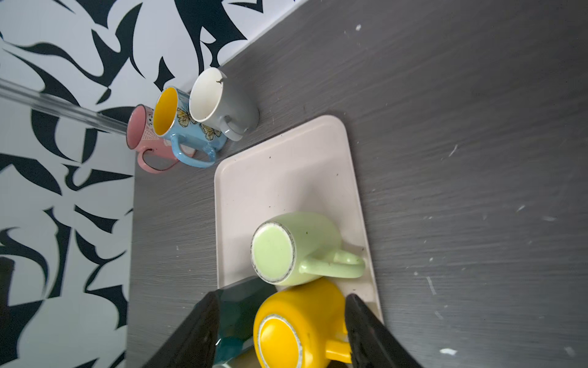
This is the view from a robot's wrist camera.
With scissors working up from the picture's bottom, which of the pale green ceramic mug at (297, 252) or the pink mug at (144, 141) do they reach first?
the pale green ceramic mug

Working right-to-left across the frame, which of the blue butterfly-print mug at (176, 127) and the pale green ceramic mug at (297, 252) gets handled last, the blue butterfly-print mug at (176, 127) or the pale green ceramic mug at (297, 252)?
the blue butterfly-print mug

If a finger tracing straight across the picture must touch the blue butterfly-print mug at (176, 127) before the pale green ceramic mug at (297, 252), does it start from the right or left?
left

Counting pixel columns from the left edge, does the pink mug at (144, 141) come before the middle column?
yes

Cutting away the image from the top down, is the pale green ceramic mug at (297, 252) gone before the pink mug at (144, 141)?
no

